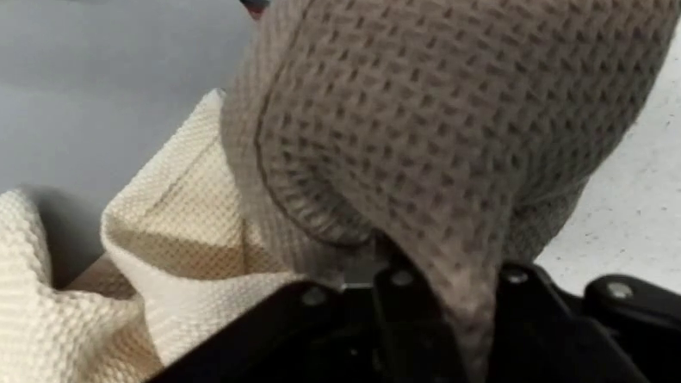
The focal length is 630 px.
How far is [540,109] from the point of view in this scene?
12.4cm

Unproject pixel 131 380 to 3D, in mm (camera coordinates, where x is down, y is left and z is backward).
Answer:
(88, 97, -289)

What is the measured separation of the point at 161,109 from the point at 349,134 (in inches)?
7.62

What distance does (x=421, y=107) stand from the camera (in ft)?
0.406

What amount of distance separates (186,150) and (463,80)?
20.5 centimetres

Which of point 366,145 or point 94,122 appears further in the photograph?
point 94,122

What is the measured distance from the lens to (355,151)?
12.7cm

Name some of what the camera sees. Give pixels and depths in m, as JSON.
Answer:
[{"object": "brown cloth", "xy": [484, 45], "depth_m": 0.123}]

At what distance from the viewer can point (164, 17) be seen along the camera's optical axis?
0.279 metres

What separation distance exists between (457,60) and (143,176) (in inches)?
8.71

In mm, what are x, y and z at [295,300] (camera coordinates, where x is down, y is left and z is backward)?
(21, 9, -120)

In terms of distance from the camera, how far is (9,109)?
28.6 centimetres

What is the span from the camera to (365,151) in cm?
12.7

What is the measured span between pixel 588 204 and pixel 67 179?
11.18 inches

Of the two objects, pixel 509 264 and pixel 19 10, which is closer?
pixel 509 264

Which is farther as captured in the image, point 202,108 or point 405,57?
point 202,108

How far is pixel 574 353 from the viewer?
97mm

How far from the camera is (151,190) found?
30.9 cm
